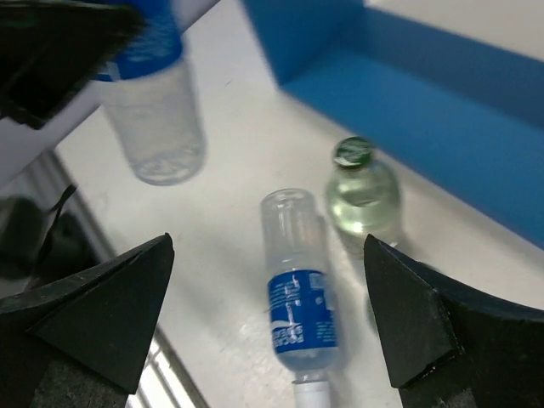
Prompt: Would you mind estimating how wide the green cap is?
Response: 25 millimetres wide.

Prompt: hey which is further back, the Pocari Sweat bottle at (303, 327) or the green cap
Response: It would be the Pocari Sweat bottle.

